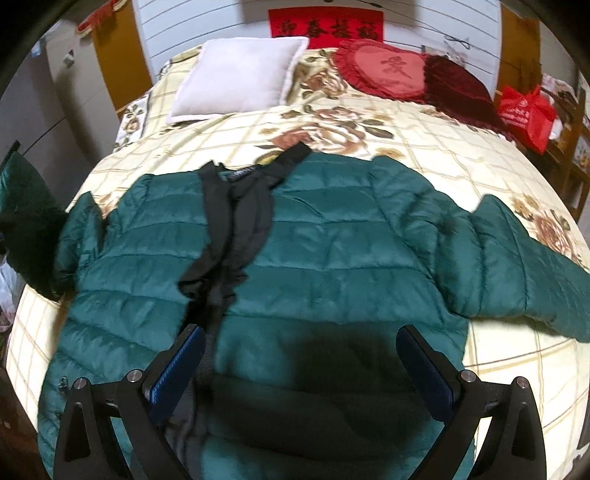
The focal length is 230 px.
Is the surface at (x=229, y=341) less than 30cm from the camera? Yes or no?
Yes
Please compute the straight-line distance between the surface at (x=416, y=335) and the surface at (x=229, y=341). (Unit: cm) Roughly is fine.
13cm
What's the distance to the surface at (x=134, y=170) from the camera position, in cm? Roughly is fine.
43cm
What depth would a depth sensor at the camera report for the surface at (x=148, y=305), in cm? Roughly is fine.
18cm
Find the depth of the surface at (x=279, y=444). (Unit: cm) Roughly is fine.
11cm
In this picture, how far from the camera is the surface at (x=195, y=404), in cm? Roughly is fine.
13cm
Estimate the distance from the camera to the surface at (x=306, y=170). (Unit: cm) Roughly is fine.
26cm
